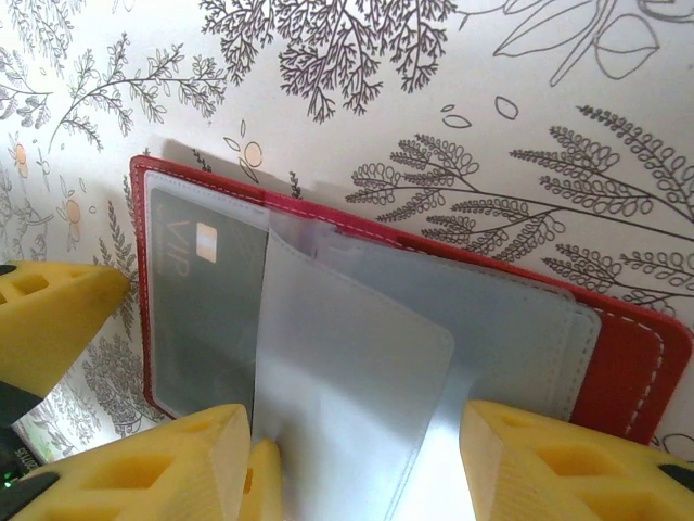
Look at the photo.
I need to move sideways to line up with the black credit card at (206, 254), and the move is 4.4 centimetres left.
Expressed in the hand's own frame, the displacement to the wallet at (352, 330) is 0.0 centimetres left, 1.4 centimetres up and 1.5 centimetres forward.
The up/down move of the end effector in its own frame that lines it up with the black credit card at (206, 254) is 1.9 centimetres up.
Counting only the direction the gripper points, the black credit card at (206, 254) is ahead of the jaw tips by 4.8 centimetres.
